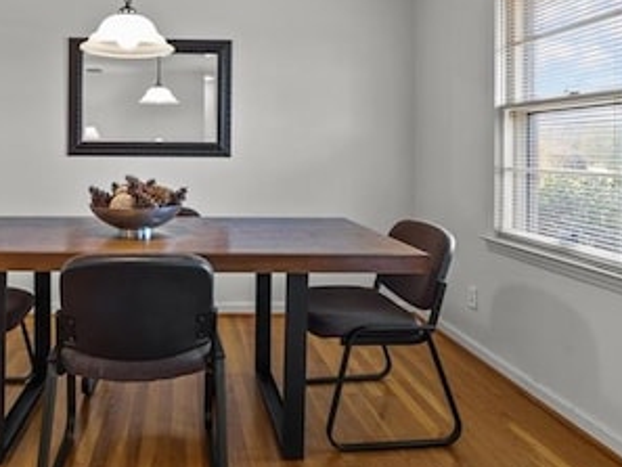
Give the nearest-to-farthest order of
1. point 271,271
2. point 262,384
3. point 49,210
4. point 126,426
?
1. point 271,271
2. point 126,426
3. point 262,384
4. point 49,210

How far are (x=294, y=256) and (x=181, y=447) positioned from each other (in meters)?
0.93

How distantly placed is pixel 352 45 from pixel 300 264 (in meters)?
2.65

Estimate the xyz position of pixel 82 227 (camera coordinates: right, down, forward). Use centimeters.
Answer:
(-103, -3, 252)

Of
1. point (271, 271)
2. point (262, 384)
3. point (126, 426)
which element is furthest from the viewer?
point (262, 384)

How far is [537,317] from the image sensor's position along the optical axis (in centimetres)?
306

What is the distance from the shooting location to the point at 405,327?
247 centimetres

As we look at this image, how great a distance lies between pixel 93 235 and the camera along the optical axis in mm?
2292

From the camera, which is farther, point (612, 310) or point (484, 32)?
point (484, 32)

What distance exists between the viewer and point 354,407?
2872 mm

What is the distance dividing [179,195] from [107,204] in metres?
0.29

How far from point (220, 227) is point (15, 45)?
230 centimetres

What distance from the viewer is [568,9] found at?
275 centimetres

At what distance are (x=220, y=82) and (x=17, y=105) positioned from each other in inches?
57.0

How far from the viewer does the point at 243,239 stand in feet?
7.70

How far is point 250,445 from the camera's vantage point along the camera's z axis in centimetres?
244

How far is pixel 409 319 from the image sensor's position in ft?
8.40

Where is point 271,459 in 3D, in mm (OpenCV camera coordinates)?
(-174, 833, 2345)

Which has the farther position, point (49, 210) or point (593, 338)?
point (49, 210)

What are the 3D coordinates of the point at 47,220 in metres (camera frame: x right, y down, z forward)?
(-1.28, -0.06, 2.69)

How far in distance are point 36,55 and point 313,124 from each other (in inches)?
80.0

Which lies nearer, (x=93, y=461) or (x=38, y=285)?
(x=93, y=461)

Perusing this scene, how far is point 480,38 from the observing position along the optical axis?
3.45 m
